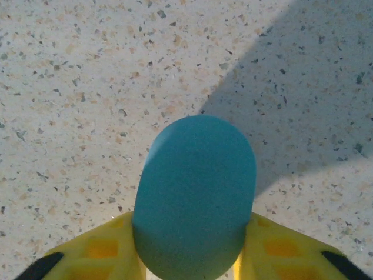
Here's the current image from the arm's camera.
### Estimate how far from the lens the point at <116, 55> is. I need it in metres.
0.113 metres

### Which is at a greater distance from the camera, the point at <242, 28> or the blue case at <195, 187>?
The point at <242, 28>

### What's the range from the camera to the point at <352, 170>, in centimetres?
10.3 centimetres

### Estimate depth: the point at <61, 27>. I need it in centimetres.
11.6 centimetres

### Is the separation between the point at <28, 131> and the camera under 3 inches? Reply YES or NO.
NO

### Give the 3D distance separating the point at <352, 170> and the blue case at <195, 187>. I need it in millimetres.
77 millimetres

